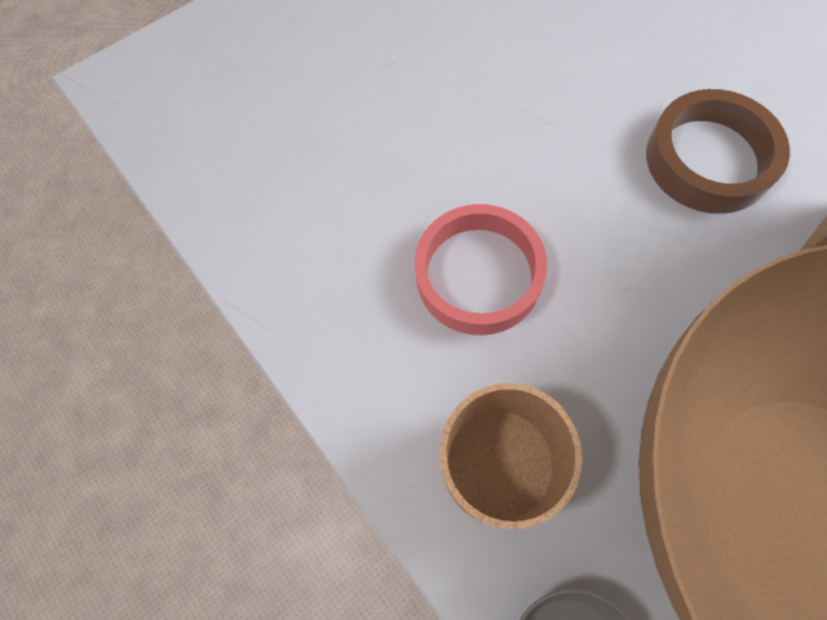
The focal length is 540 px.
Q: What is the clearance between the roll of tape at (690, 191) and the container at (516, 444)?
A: around 0.205 metres
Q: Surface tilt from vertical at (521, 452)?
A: around 90°
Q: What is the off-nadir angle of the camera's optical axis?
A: around 21°
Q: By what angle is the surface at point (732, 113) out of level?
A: around 90°
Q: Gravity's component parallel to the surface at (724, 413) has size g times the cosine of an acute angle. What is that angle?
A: around 56°
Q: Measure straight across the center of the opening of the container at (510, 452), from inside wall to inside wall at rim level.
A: around 0.067 metres
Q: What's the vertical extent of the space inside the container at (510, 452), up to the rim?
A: around 0.068 metres
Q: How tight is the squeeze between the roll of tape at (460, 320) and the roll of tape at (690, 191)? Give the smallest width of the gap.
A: around 0.115 metres
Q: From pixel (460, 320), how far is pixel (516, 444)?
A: around 0.088 metres
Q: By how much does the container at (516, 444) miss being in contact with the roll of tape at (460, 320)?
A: around 0.051 metres
